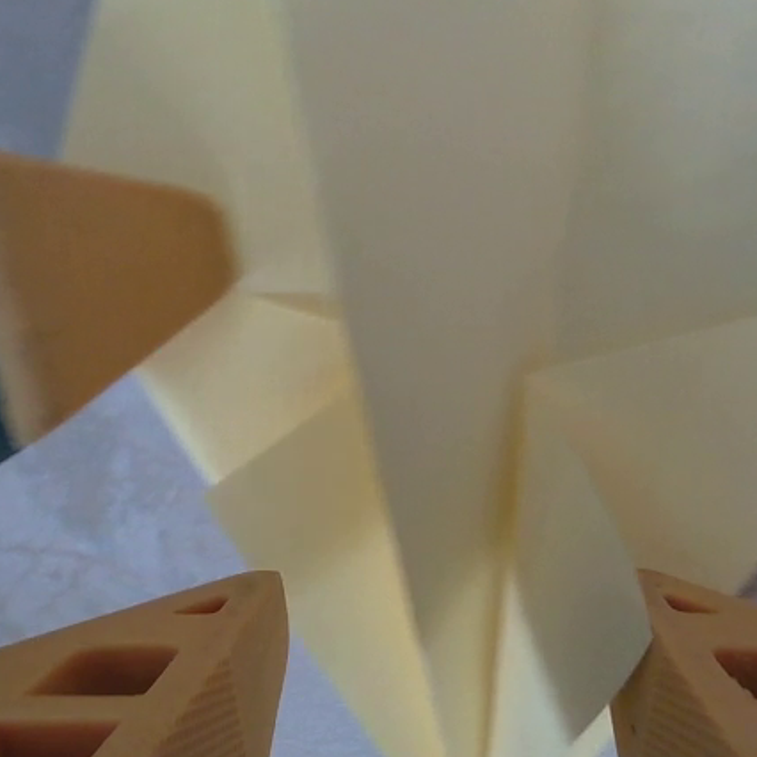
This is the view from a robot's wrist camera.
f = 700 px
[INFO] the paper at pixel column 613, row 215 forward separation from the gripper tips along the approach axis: 1.3in
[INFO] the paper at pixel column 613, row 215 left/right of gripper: Right
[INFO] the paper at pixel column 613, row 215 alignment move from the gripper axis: Right by 0.9in and up by 1.7in
